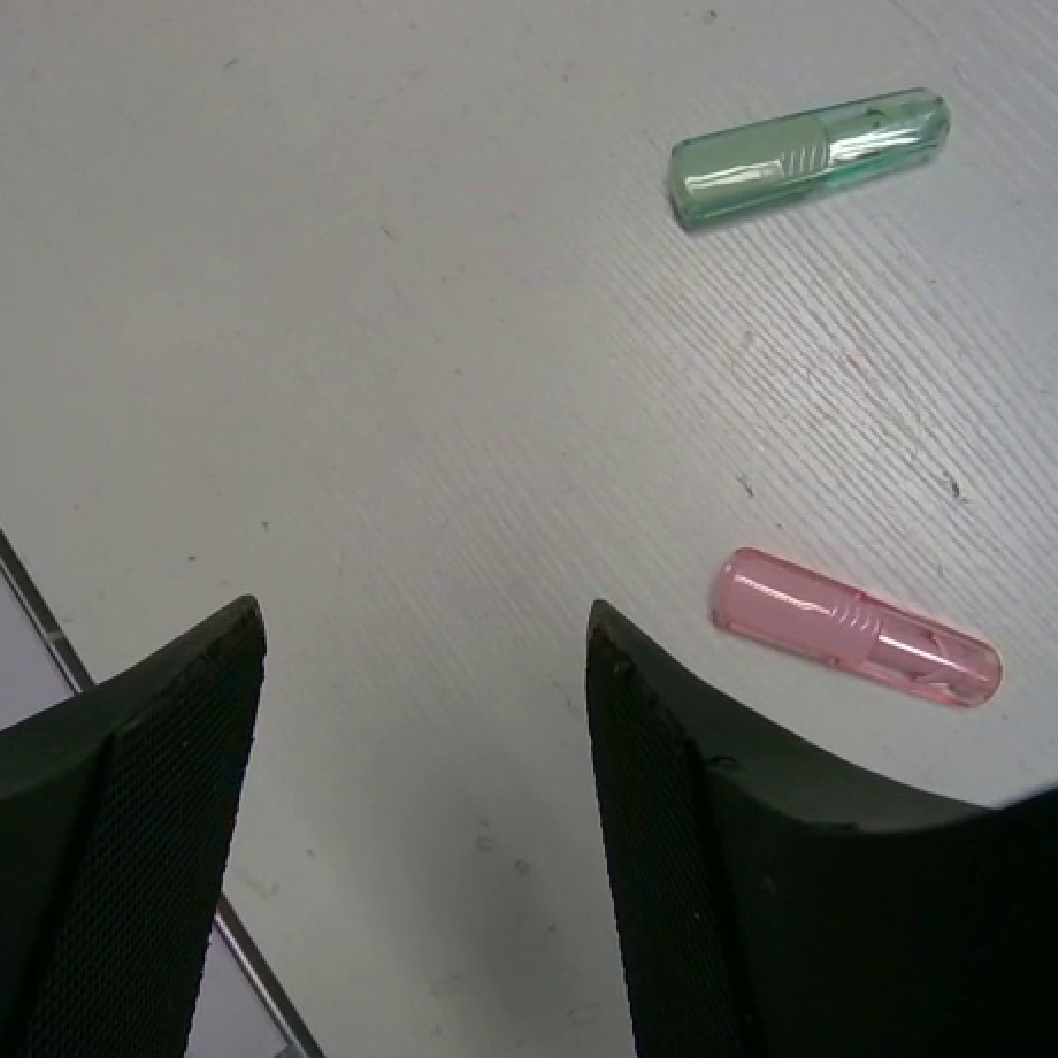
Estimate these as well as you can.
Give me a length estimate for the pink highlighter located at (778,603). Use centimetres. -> 8.6
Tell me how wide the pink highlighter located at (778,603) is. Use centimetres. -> 2.4
